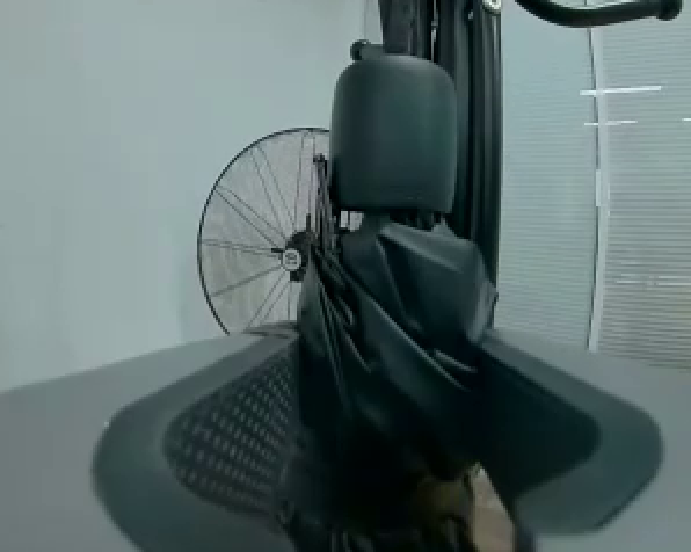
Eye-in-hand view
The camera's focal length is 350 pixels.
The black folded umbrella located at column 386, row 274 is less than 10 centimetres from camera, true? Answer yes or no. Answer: yes
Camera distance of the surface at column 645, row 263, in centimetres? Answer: 97.9 centimetres
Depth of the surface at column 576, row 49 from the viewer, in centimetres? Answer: 92.9 centimetres
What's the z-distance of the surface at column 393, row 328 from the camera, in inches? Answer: 3.4 inches
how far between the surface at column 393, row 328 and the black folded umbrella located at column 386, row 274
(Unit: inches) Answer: 0.5 inches
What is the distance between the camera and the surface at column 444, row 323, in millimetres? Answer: 87 millimetres
